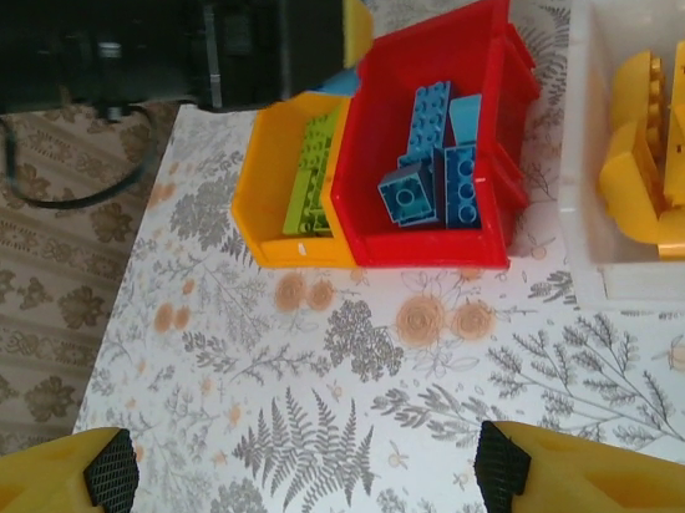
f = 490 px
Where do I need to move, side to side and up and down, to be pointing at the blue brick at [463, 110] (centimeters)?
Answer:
11.8 cm right / 2.4 cm up
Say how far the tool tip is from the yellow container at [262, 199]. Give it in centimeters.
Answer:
38.7 cm
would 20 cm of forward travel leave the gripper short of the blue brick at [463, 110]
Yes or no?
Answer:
Yes
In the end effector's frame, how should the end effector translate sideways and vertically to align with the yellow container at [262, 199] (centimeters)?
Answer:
3.5 cm left / 7.1 cm down
